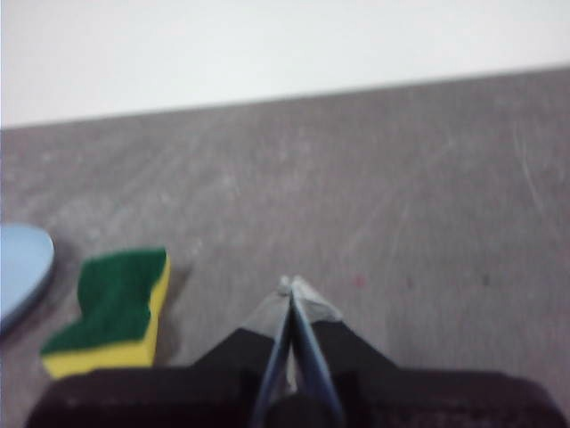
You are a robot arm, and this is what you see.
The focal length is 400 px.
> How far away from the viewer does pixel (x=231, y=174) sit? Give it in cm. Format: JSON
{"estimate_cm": 50.6}
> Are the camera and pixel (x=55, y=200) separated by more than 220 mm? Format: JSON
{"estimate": true}
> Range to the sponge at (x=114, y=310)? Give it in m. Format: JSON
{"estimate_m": 0.274}
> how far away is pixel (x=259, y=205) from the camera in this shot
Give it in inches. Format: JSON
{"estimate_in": 17.0}
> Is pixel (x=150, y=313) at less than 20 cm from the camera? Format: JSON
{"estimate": false}
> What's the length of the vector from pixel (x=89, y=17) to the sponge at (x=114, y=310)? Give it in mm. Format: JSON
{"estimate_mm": 663}
